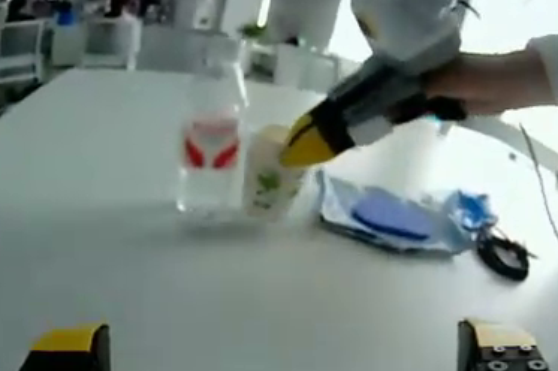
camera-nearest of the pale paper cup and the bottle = bottle
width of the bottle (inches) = 2
